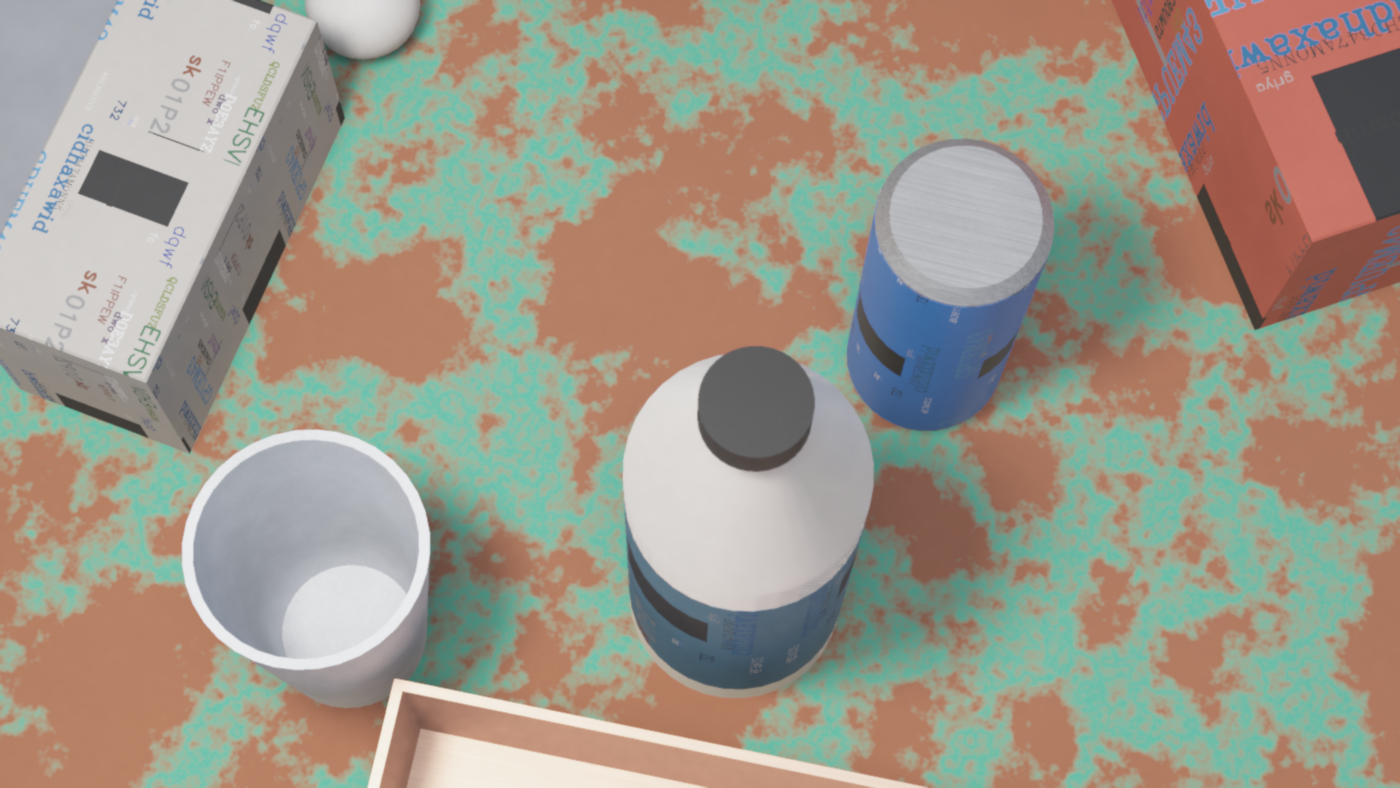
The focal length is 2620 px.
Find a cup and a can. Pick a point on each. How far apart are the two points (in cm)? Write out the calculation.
Cup: pixel (313, 564), depth ≈ 85.8 cm
Can: pixel (946, 281), depth ≈ 76.2 cm
Gap across the image ≈ 21.7 cm
Depth gap = 85.8 − 76.2 = 9.6 cm
Total distance = √(gap across the image² + depth gap²) = √(21.7² + 9.6²) = 23.7 cm
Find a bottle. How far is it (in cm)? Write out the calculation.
Position in the image: (743, 519)
Edge pixels: (625, 522), (864, 522)
Span in the image = 864 − 625 = 239 px
Real span ≈ 6.6 cm
Distance = focal length × real span / span in the image = 2620 × 6.6 / 239 = 72.4 cm
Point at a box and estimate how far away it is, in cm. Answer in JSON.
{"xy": [163, 209], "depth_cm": 82.4}
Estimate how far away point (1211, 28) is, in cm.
84.7
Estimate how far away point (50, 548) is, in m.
0.872
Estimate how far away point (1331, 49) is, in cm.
83.9
